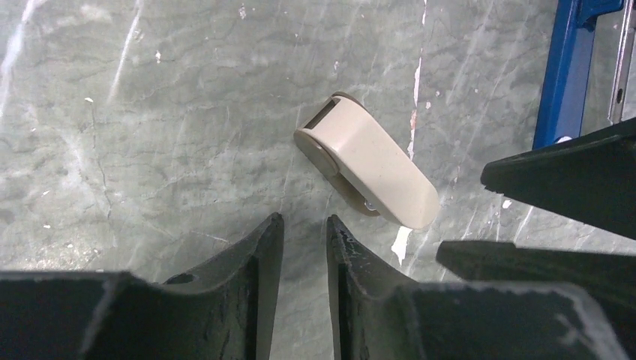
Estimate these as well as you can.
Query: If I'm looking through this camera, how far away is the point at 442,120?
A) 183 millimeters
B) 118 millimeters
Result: A)
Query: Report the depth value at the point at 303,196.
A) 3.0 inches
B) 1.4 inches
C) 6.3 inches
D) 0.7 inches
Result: C)
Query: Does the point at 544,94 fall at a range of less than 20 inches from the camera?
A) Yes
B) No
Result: A)
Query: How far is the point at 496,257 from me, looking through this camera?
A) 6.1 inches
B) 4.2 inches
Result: B)
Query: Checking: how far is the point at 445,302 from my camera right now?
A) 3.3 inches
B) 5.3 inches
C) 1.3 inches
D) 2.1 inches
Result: C)
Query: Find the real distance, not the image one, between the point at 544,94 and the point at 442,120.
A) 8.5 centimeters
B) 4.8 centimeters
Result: A)
